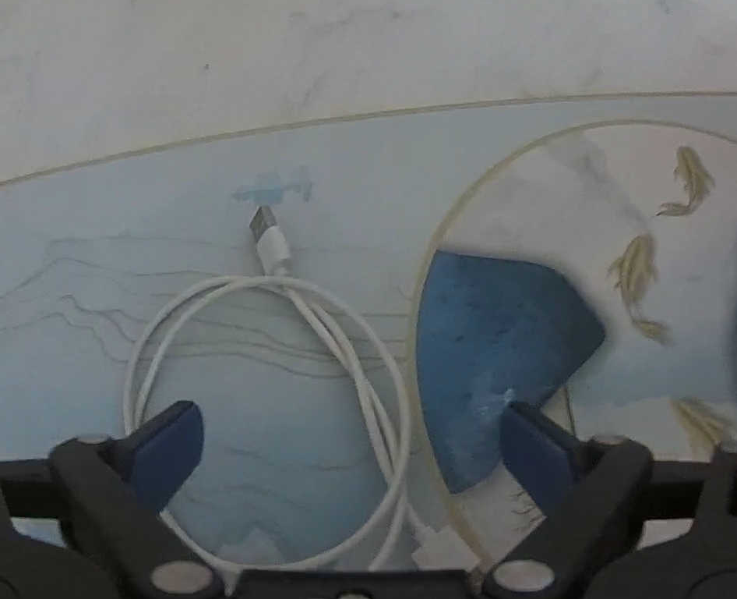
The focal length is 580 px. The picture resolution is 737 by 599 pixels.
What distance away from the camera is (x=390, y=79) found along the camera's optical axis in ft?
0.918

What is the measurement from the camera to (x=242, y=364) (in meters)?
0.203

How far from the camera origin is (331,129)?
0.263m

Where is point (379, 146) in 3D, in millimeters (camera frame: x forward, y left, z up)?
(255, -5, 68)

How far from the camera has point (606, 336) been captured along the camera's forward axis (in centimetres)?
20.0

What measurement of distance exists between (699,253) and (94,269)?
256 millimetres

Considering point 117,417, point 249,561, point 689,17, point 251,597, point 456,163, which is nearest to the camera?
point 251,597

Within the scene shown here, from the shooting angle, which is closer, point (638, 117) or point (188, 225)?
point (188, 225)

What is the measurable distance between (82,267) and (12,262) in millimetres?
42

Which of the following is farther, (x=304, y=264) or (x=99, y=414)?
(x=304, y=264)

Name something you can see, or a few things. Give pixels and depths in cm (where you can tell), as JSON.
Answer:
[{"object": "worktop", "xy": [368, 0], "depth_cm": 32.3}, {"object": "mat", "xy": [17, 288], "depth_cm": 22.5}, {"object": "white cable", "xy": [372, 408]}]

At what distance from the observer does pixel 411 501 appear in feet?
0.572

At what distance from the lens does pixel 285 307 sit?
8.44 inches

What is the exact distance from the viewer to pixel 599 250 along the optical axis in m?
0.220

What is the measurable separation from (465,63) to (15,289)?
248mm

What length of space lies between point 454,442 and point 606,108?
0.609ft

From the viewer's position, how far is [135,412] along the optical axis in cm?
19.3

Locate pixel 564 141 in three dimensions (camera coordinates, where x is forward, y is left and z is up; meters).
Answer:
(0.252, -0.091, 0.072)
